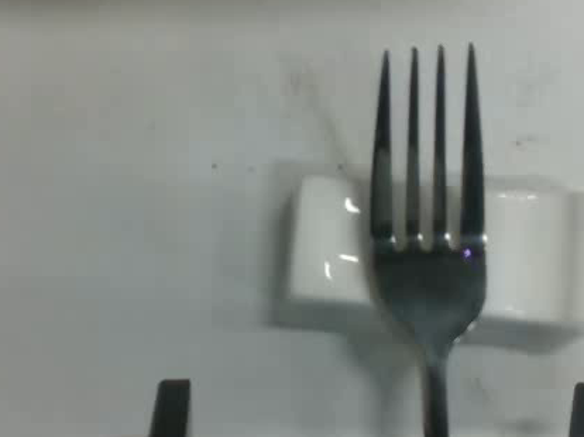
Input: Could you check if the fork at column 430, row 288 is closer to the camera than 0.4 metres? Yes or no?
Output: yes
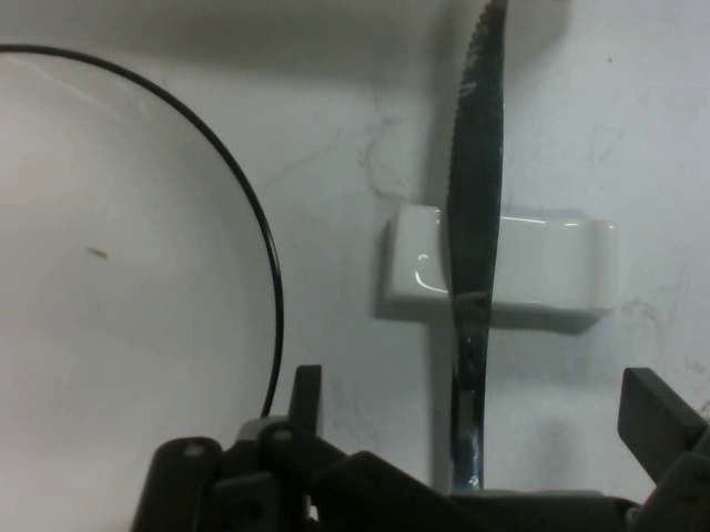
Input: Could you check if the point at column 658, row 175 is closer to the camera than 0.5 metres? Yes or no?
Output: yes
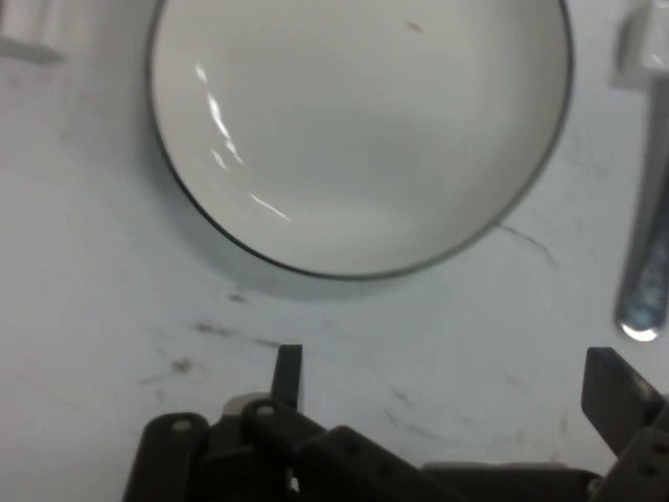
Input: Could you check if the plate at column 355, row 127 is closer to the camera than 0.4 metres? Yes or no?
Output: yes
